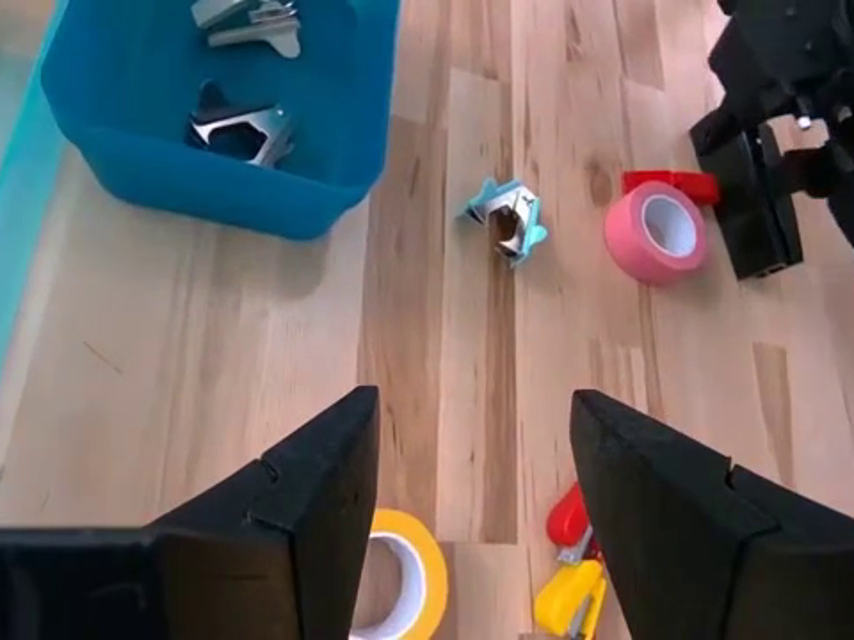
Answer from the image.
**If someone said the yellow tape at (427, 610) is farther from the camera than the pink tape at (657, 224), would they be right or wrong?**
Wrong.

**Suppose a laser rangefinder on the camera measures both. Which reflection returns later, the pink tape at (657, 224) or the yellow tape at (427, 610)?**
The pink tape.

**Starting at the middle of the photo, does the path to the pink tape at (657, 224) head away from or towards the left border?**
Away from.

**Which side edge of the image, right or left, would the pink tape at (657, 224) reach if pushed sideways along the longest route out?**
Left.

